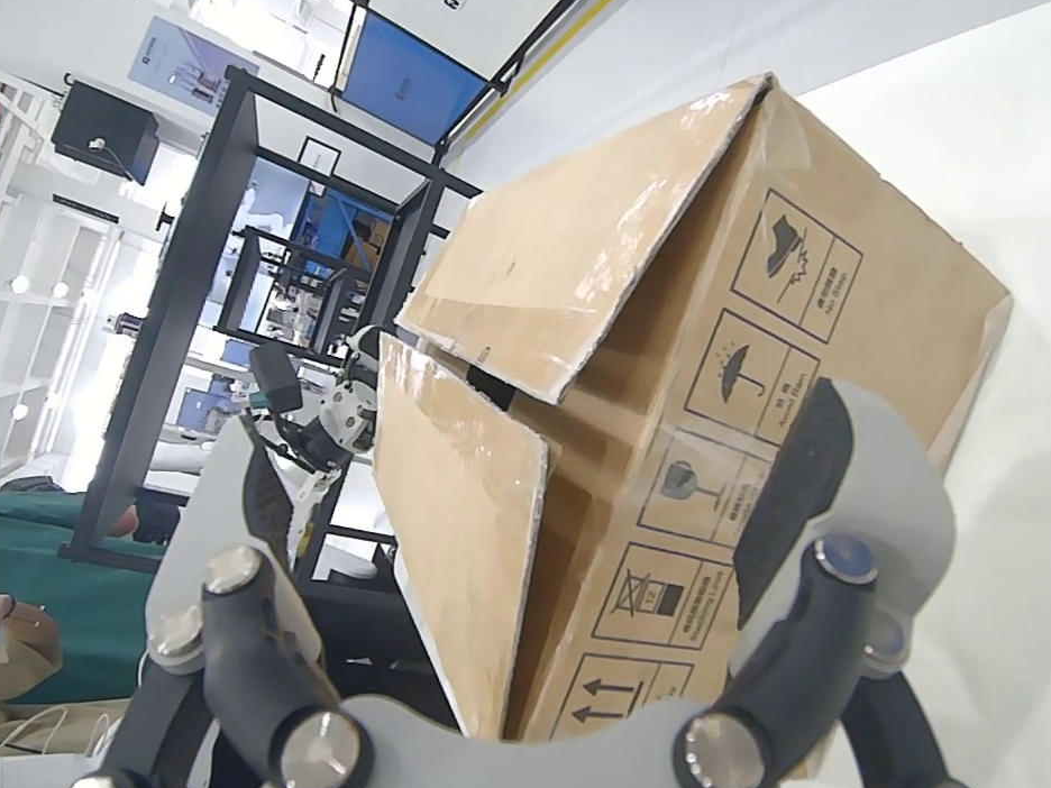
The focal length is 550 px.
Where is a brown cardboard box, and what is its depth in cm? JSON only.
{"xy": [661, 289], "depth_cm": 17.4}
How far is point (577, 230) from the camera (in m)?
0.21
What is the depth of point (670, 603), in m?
0.18
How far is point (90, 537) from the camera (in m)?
0.71
